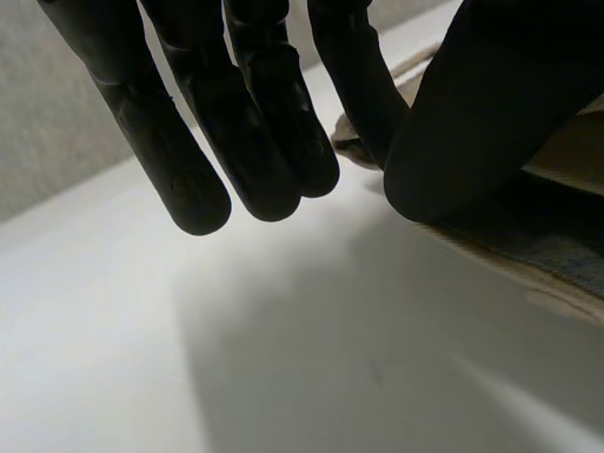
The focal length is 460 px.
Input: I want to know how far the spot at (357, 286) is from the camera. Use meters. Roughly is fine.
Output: Depth: 0.19 m.
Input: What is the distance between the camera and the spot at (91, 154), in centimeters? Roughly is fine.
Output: 57 cm from the camera.
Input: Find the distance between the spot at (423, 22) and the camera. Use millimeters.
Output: Close to 591 mm.
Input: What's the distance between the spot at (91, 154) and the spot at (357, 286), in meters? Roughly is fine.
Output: Roughly 0.49 m.
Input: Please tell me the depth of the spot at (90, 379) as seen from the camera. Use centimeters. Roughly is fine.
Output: Depth: 20 cm.
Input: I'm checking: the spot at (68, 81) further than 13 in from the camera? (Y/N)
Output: Y
